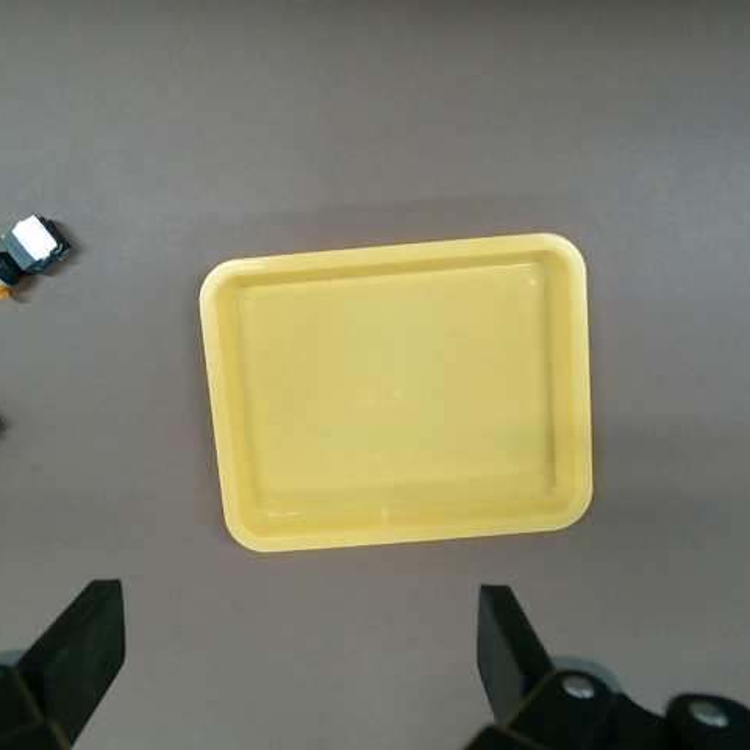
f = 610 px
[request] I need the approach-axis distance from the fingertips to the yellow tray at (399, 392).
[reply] ~39.6 cm
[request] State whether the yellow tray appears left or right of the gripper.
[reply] right
